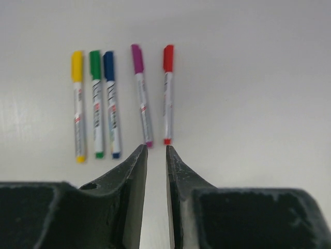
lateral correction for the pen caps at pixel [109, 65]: Left by 3.0 in.
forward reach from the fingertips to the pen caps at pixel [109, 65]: 5.9 in.
